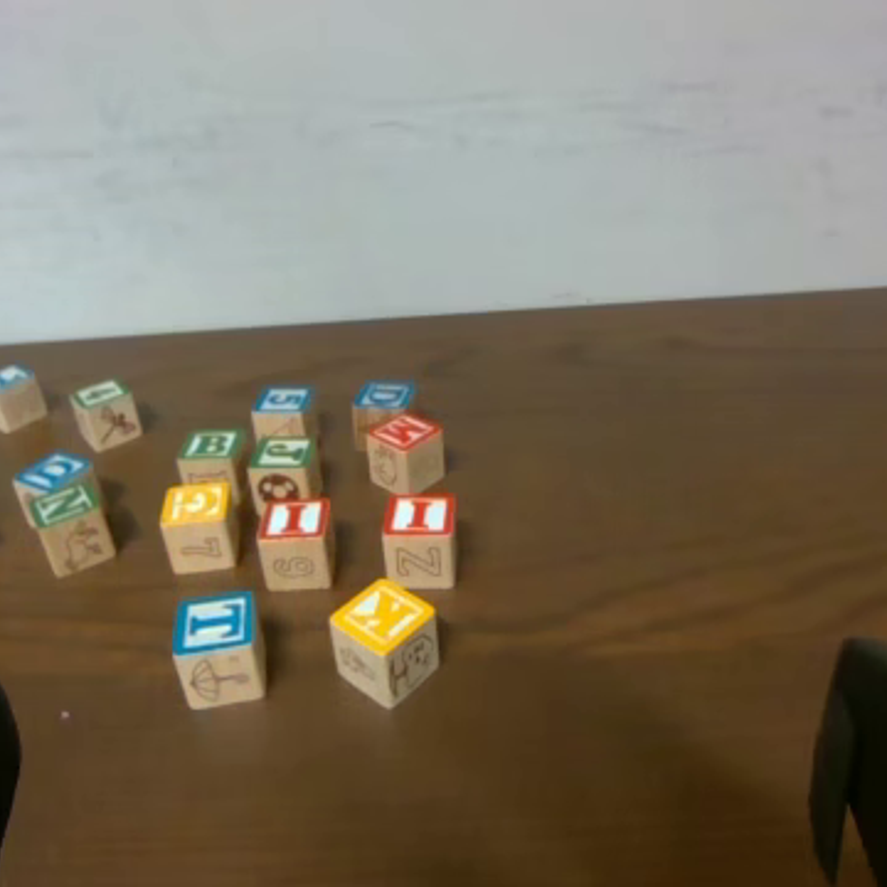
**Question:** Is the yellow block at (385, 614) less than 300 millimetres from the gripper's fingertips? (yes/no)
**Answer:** yes

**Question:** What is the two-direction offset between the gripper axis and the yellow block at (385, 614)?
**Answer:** 7 millimetres to the left and 116 millimetres down

